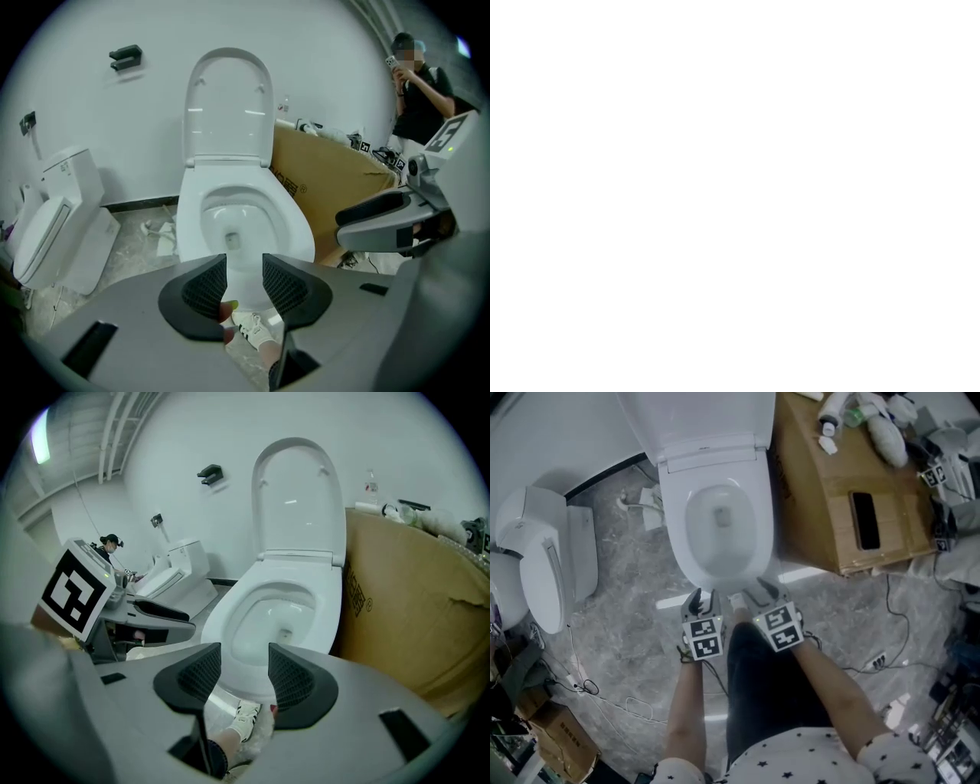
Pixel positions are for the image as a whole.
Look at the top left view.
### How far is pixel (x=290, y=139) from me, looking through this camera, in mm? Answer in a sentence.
Pixel (x=290, y=139) sits 426 millimeters from the camera.

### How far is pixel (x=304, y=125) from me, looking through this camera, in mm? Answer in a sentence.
Pixel (x=304, y=125) sits 429 millimeters from the camera.

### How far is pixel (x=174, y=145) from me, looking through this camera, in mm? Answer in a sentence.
Pixel (x=174, y=145) sits 628 millimeters from the camera.

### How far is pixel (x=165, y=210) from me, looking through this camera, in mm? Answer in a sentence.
Pixel (x=165, y=210) sits 801 millimeters from the camera.

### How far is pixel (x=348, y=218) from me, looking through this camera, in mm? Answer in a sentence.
Pixel (x=348, y=218) sits 125 millimeters from the camera.

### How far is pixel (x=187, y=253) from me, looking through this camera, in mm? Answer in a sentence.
Pixel (x=187, y=253) sits 184 millimeters from the camera.

